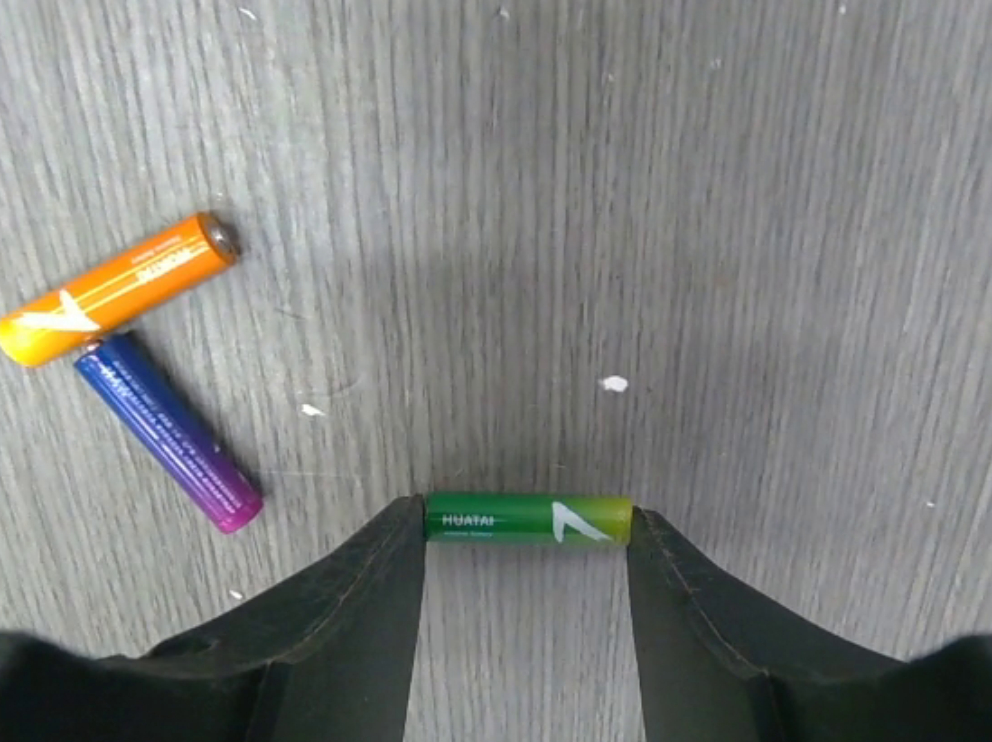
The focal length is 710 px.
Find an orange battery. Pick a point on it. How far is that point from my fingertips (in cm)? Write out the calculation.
Where the fingertips would meet: at (526, 518), depth: about 14.9 cm
Orange battery: at (194, 251), depth: about 12.0 cm
Forward = object depth - fingertip depth = 12.0 - 14.9 = -2.9 cm
Right of the fingertips: about -5.6 cm
Down from the fingertips: about -4.9 cm
Distance = sqrt(forward^2 + right^2 + down^2) = sqrt((-2.9)^2 + (-5.6)^2 + (-4.9)^2) = 8.0 cm
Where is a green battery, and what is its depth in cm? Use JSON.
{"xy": [530, 519], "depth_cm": 14.5}
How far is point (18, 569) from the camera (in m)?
0.151
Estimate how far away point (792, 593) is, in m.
0.172
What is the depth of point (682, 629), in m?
0.091
